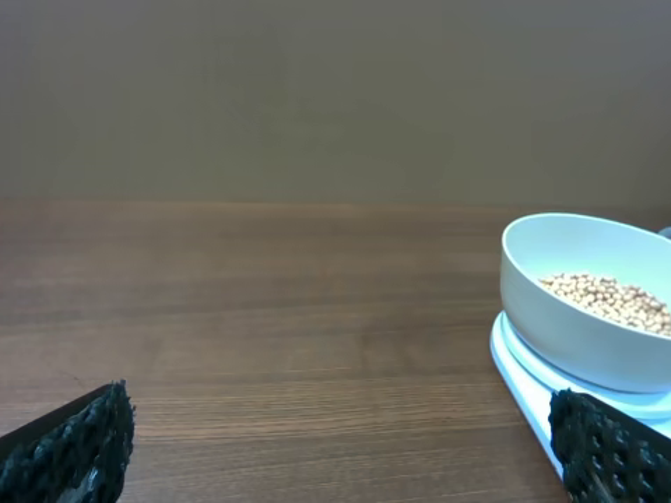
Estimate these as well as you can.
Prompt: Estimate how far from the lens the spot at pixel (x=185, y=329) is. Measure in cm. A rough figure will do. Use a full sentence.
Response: Seen from the camera, the spot at pixel (x=185, y=329) lies at a depth of 38 cm.

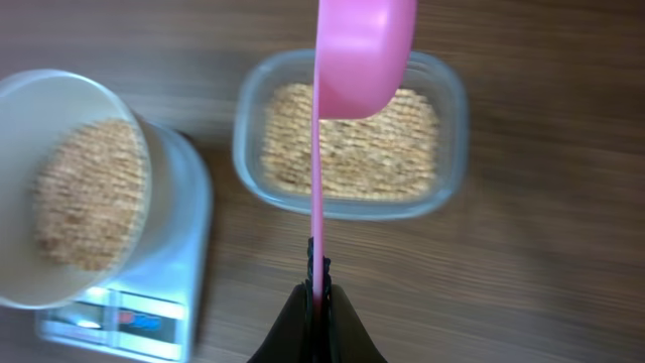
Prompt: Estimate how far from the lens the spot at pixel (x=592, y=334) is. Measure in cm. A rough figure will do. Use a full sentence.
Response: Seen from the camera, the spot at pixel (x=592, y=334) lies at a depth of 26 cm.

